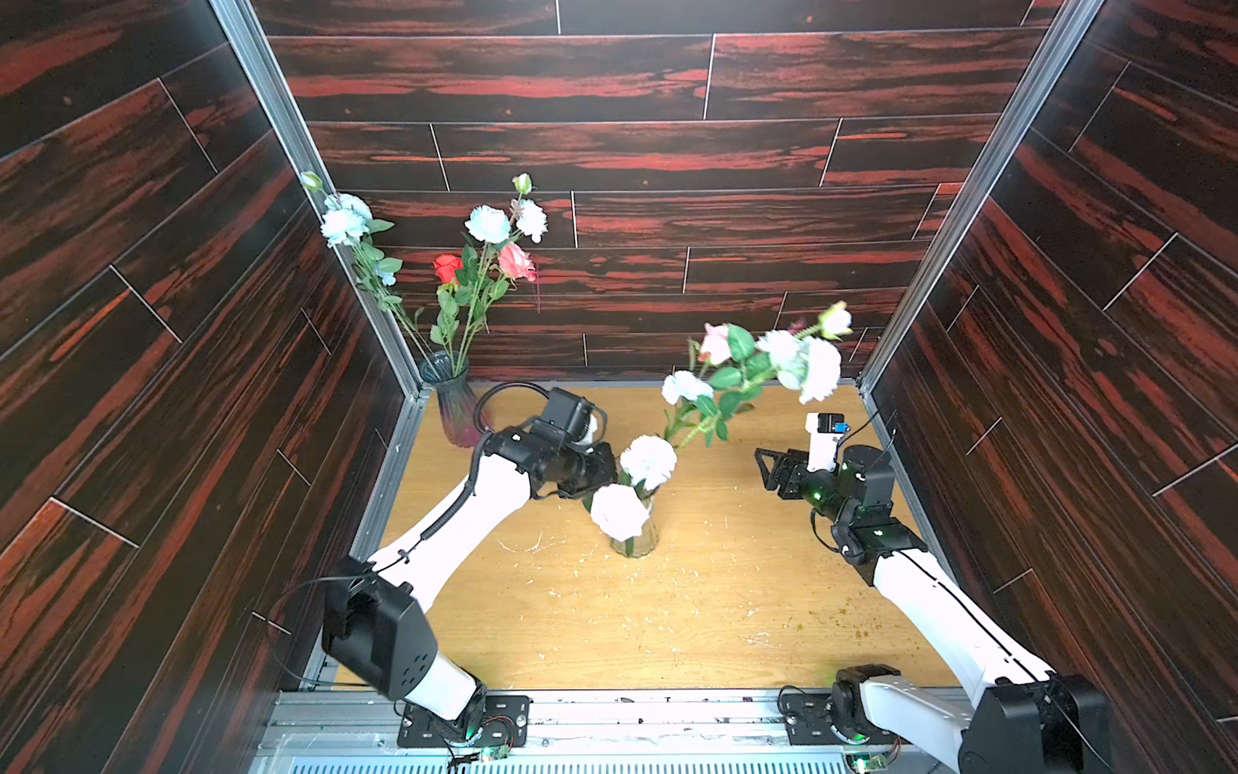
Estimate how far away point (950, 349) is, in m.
0.945
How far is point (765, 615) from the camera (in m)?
0.862
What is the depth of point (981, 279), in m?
0.870
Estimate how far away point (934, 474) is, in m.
1.002
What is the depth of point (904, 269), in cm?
100.9
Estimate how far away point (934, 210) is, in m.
0.910
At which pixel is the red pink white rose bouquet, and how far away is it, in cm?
(494, 256), 85.9 cm
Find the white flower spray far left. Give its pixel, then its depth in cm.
(346, 219), 80.7 cm
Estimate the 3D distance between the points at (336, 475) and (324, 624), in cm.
57.1
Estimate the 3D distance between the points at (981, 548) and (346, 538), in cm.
123.4
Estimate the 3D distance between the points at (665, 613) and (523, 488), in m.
0.456
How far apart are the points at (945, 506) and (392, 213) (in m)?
1.240
